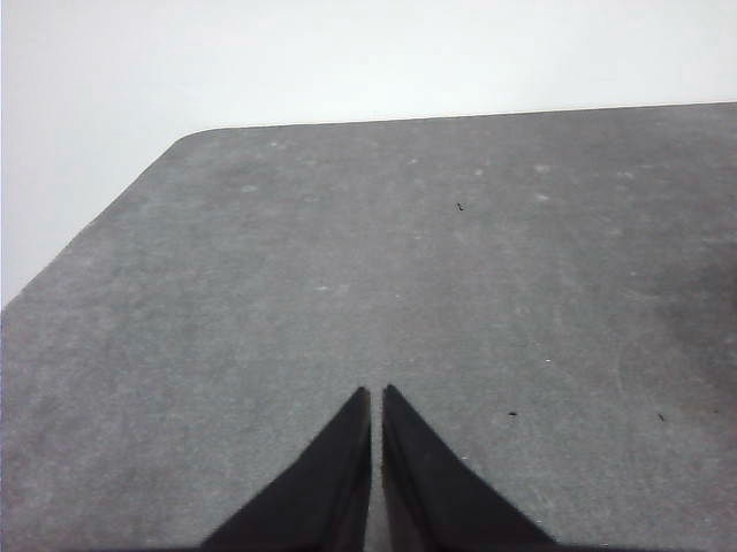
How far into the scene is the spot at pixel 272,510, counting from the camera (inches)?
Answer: 2.9
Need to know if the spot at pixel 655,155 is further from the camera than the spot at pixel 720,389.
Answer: Yes.
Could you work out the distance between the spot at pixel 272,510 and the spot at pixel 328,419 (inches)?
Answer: 8.0
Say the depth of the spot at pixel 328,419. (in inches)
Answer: 10.8
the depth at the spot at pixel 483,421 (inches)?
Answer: 10.5
